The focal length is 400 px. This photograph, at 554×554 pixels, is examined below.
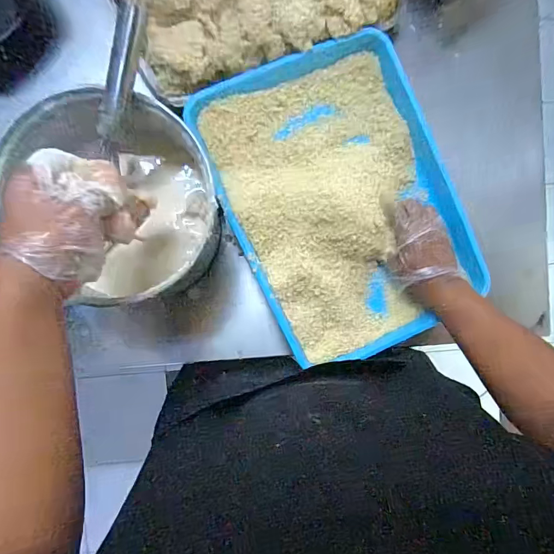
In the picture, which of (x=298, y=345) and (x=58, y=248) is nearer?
(x=58, y=248)

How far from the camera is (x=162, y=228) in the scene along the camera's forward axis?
582mm

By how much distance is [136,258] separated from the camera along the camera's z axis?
0.565 m

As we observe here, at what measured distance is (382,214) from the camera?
0.551m

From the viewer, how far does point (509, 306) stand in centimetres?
64.8

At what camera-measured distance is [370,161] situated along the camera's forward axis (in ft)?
1.928

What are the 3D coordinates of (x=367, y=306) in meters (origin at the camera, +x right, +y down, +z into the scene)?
(0.135, 0.044, 0.567)

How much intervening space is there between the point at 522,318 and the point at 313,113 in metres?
0.462

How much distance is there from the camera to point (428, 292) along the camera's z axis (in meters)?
0.522

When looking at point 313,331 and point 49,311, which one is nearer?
point 49,311

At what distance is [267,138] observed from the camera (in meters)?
0.605

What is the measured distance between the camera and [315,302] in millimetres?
560

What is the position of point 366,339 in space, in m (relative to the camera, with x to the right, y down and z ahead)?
(0.131, 0.092, 0.557)

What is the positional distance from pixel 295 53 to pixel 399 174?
211 mm

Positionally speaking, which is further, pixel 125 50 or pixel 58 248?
pixel 125 50

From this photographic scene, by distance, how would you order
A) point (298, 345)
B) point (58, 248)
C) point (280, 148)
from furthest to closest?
point (280, 148) > point (298, 345) > point (58, 248)

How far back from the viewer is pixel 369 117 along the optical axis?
0.608 metres

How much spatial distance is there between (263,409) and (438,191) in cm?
39.7

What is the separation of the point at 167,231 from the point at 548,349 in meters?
0.500

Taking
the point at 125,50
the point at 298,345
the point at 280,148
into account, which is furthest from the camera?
the point at 280,148

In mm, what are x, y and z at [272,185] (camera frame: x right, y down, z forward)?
(-1, -122, 585)

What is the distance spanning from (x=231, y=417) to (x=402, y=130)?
464 mm

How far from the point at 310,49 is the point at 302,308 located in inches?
13.71
